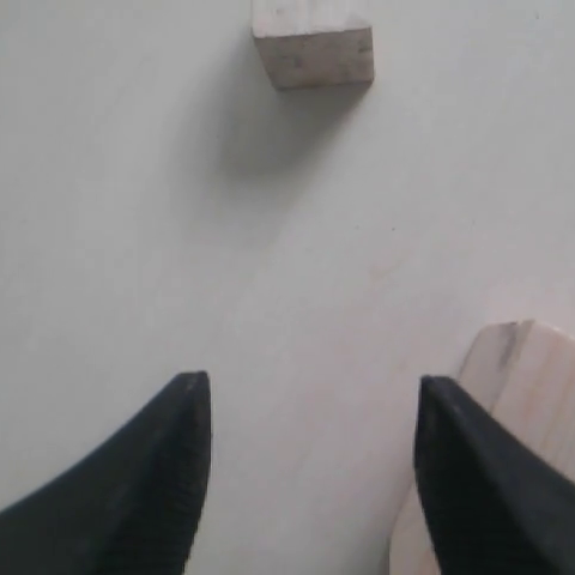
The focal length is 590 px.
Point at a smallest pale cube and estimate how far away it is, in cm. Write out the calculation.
Location: (313, 42)
Endpoints: (256, 44), (371, 44)
Apparent size = 371 - 256 = 115 px
Physical size ≈ 3.8 cm
Depth = focal length × physical size / apparent size = 590 × 3.8 / 115 = 19.5 cm
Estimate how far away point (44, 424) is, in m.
0.226
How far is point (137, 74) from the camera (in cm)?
23.6
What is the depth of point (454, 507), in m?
0.094
